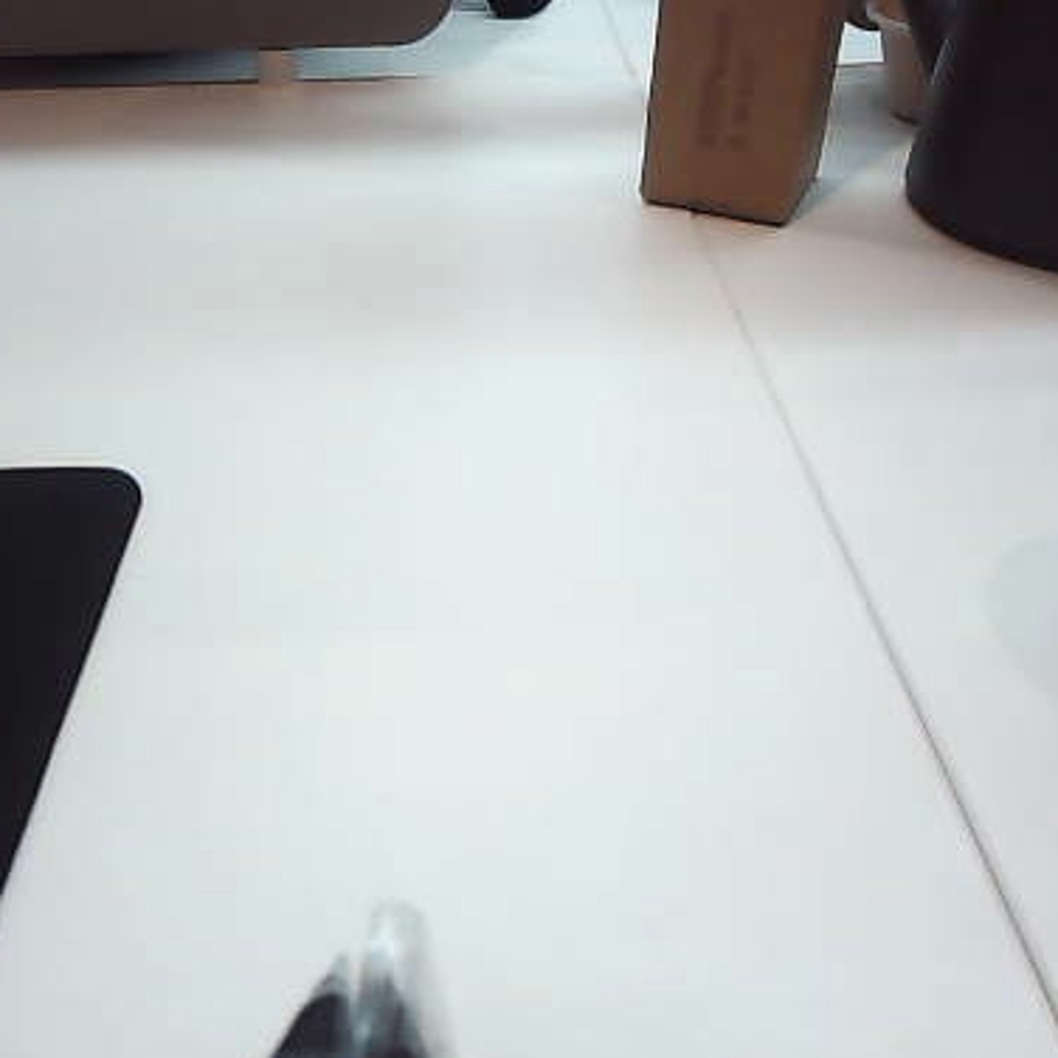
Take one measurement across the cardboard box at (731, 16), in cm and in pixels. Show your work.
Actual span ≈ 7.2 cm
Edge pixels: (662, 6), (840, 33)
Span in the image = √((840 - 662)² + (33 - 6)²) = 180 px
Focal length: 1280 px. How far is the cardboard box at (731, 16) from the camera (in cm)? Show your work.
Depth = focal length × actual span / span in the image = 1280 × 7.2 / 180 = 51.2 cm
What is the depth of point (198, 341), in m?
0.471
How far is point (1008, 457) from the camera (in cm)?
40.1
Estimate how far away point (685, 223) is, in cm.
55.6
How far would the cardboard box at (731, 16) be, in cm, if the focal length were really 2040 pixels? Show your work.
Depth = focal length × actual span / span in the image = 2040 × 7.2 / 180 = 81.6 cm
